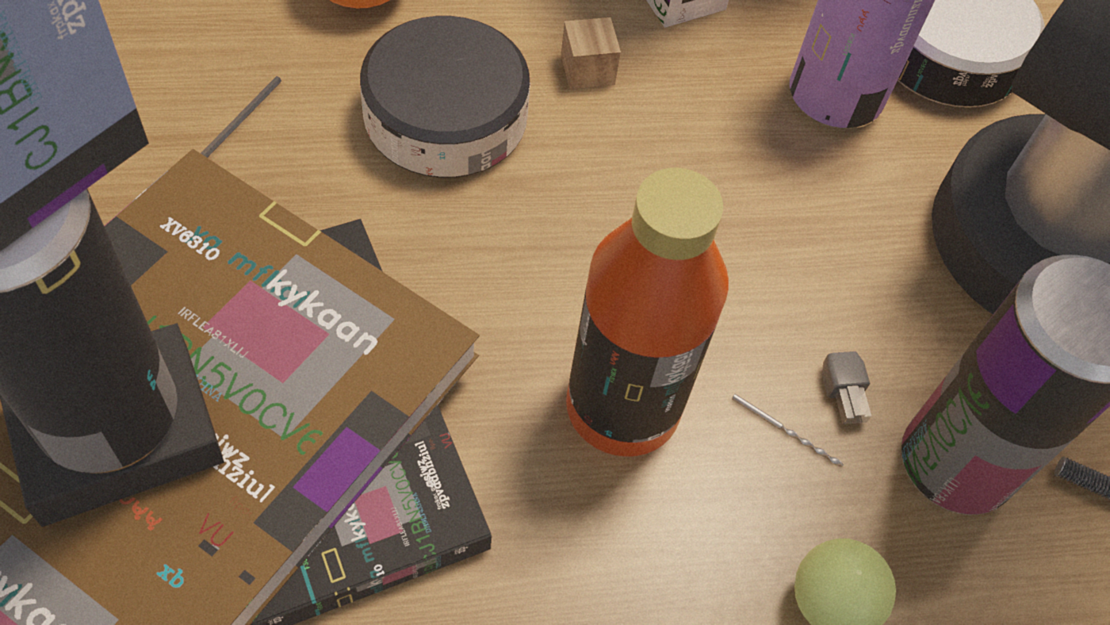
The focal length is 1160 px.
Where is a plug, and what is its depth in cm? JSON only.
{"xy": [847, 385], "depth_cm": 52.8}
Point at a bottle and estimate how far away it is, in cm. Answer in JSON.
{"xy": [648, 316], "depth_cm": 41.9}
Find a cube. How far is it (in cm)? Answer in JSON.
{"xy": [590, 52], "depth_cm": 60.5}
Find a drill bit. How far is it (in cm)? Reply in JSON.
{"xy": [781, 427], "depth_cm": 52.6}
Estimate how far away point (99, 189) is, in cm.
56.8
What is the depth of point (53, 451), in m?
0.416
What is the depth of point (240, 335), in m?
0.492
